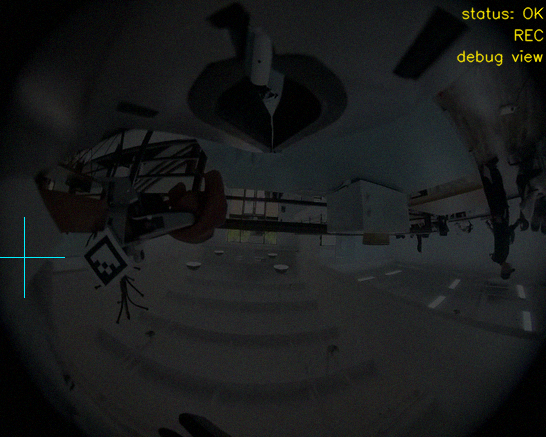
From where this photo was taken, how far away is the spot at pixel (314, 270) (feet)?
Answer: around 15.1 feet
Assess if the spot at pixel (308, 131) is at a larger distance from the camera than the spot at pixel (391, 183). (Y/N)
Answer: N
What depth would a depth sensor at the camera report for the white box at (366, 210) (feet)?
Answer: around 1.6 feet
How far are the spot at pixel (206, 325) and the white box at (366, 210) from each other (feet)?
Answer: around 13.7 feet
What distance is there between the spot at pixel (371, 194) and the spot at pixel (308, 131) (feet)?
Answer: around 2.1 feet
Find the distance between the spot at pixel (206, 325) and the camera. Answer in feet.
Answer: around 8.4 feet
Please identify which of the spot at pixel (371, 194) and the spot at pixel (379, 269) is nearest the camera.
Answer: the spot at pixel (371, 194)
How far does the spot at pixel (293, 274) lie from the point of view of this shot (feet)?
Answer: around 18.0 feet
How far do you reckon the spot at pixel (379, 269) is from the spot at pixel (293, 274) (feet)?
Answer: around 12.2 feet
